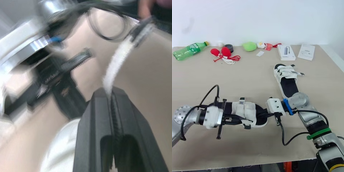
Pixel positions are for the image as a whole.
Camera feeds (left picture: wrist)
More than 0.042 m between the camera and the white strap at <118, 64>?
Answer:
Yes
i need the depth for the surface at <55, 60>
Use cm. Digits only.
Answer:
17.0
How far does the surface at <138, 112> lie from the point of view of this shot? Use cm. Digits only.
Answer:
6.7
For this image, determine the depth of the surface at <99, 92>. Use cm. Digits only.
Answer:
7.9
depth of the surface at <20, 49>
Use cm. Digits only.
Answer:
11.7
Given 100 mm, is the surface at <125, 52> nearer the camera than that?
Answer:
Yes
